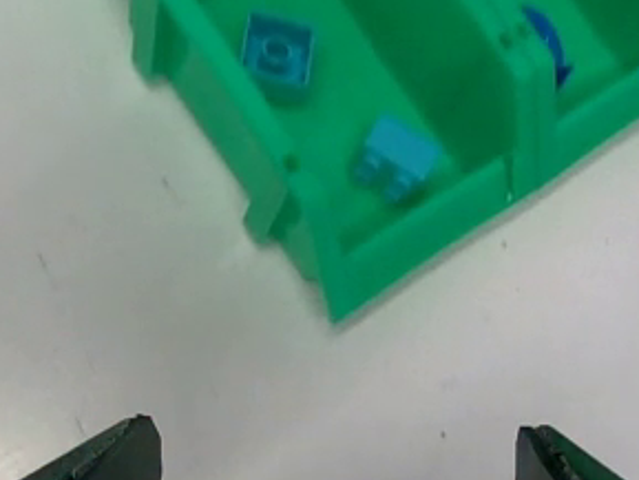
* **the small blue plastic brick at (399, 160) physical width:** 1.2 in
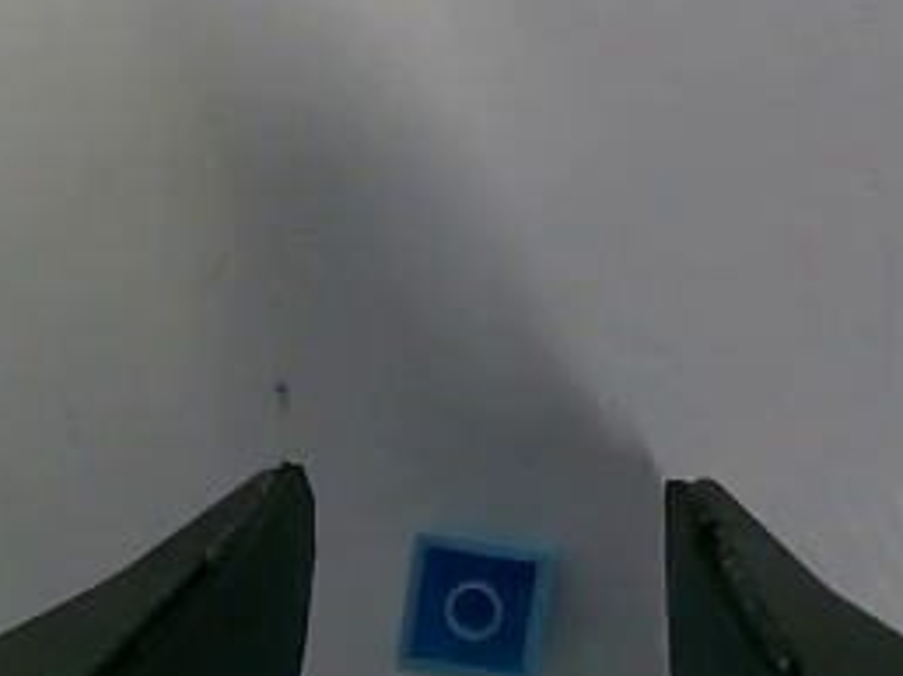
* **the tiny blue lego physical width:** 0.6 in
